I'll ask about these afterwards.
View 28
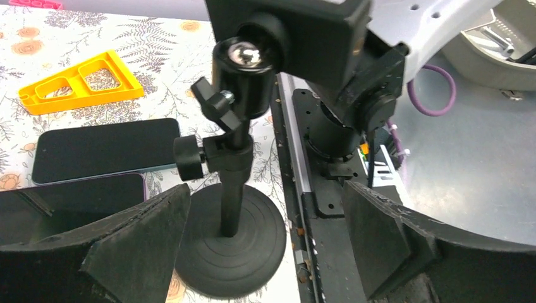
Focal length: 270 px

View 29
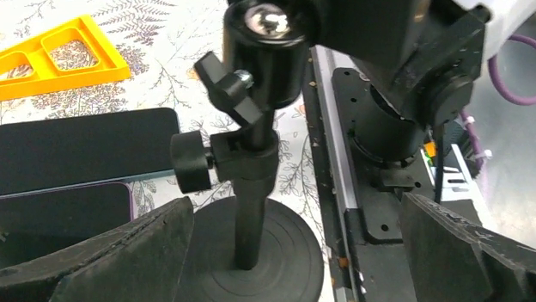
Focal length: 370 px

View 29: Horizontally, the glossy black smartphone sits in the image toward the left.
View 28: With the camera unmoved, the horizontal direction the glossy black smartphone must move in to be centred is right.
